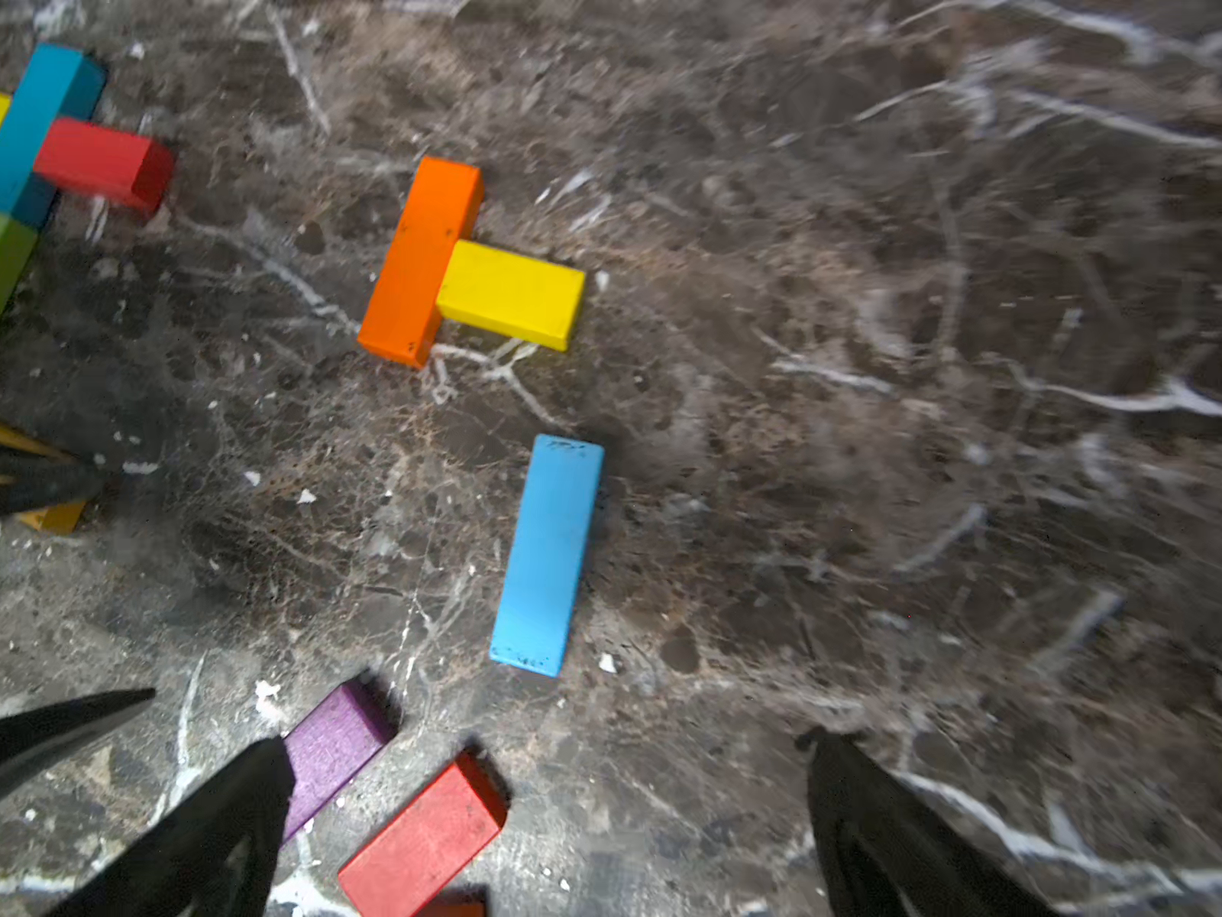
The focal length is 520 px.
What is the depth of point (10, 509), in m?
0.185
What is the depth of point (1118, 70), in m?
0.227
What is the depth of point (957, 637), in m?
0.199
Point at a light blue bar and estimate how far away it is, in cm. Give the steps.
Location: (547, 555)
Opposite edges: (511, 547), (582, 562)
Size in the image = sqrt((582 - 511)^2 + (562 - 547)^2) = 73 px
True size: about 2.9 cm
Distance = focal length * true size / size in the image = 520 * 2.9 / 73 = 20.7 cm
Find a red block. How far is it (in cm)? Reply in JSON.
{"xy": [425, 833], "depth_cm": 19.4}
